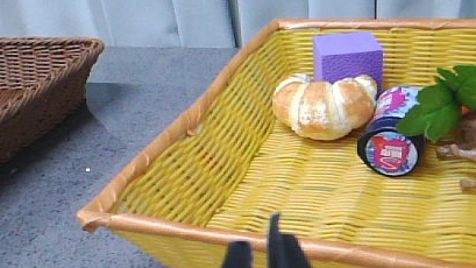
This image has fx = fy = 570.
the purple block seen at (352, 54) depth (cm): 52.9
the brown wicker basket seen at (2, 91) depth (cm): 70.7
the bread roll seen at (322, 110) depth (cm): 49.7
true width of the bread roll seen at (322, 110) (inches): 2.0
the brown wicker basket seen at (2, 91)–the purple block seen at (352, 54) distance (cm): 43.7
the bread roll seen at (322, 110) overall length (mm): 94
